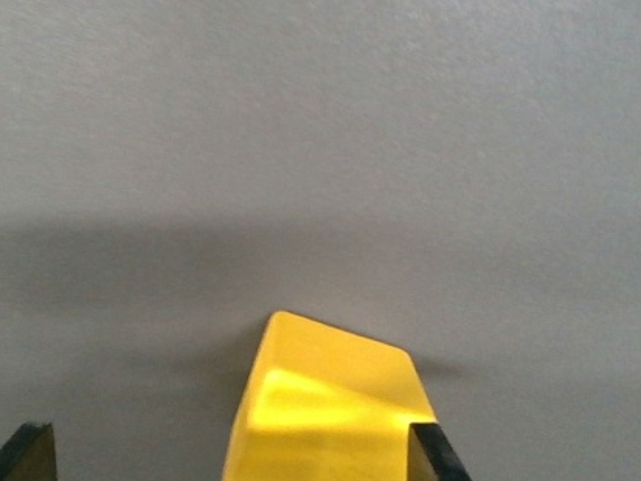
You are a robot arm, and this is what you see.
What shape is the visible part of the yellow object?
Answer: It is a four-sided, wedge-like shape with rounded corners and a slanted top edge.
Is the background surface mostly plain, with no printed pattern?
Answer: Yes, it's plain.
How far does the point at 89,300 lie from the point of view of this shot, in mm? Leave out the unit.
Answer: 205
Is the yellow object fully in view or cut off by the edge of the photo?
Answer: It is cut off by the bottom edge of the photo.
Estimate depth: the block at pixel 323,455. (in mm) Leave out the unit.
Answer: 165
